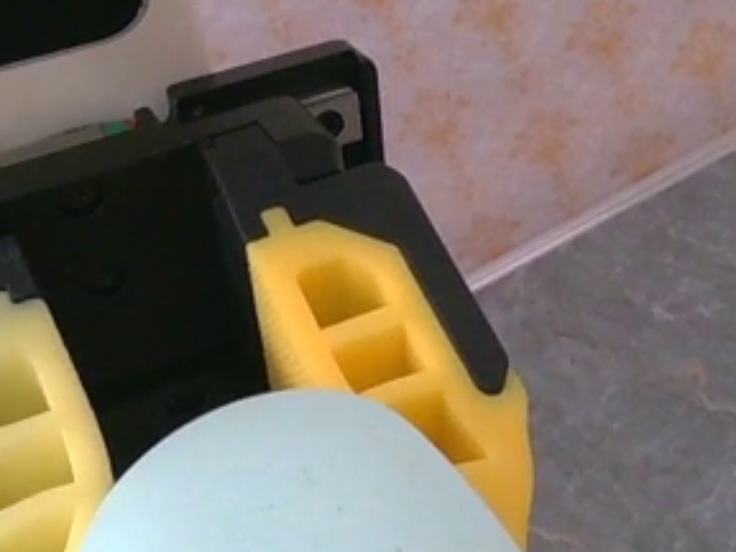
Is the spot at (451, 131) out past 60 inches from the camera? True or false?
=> False.
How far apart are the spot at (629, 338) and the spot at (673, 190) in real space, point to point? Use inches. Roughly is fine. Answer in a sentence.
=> The real-world distance between the spot at (629, 338) and the spot at (673, 190) is approximately 6 inches.
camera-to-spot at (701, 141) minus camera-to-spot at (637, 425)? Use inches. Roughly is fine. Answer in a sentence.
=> Along the depth axis, the spot at (701, 141) lies beyond the spot at (637, 425) by 10 inches.
